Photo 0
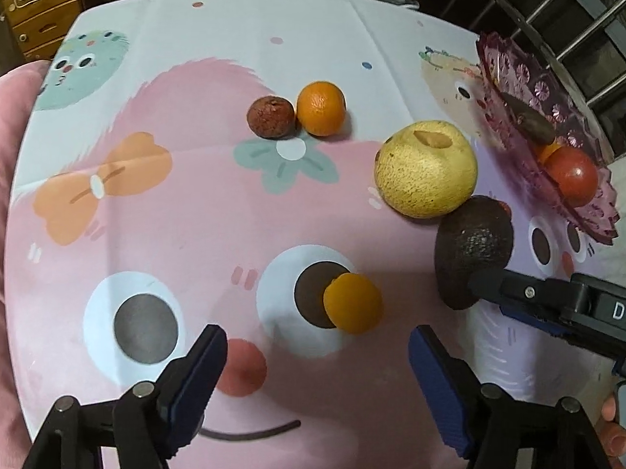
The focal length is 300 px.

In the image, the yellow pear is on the right.
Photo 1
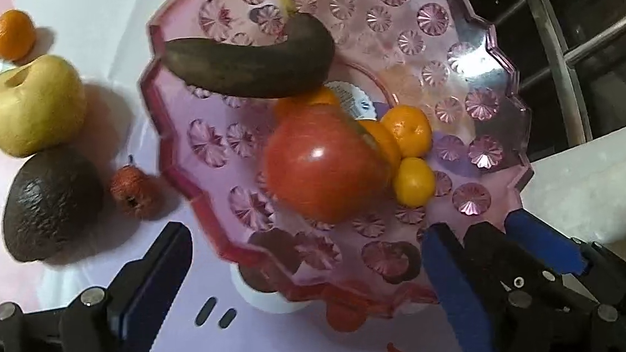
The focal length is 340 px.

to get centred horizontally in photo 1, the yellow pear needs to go right.
